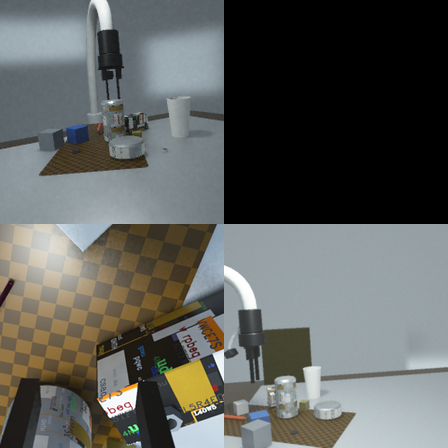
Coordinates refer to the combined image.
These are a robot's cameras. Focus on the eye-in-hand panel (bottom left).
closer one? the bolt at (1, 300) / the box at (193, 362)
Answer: The box
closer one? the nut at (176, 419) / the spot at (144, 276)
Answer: The nut at (176, 419)
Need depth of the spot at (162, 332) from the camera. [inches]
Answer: 8 in
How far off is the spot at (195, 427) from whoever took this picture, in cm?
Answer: 27 cm
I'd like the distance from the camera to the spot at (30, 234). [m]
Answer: 0.18 m
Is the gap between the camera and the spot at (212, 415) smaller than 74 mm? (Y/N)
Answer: N
